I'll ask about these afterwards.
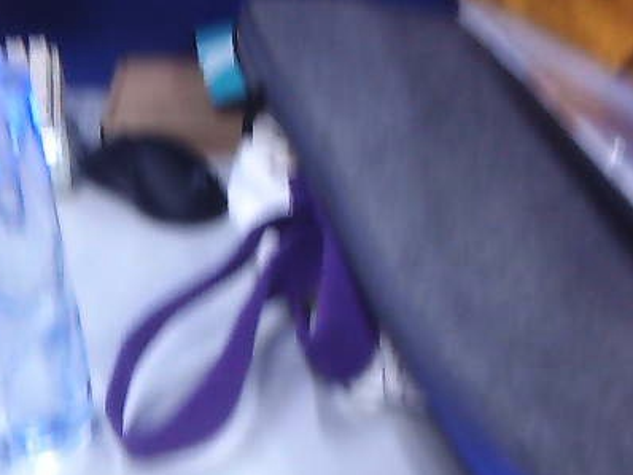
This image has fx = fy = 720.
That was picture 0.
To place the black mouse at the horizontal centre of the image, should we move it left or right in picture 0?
right
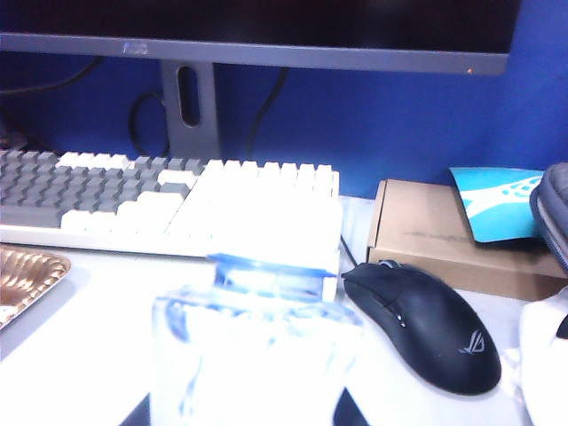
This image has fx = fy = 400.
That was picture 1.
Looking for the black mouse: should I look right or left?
right
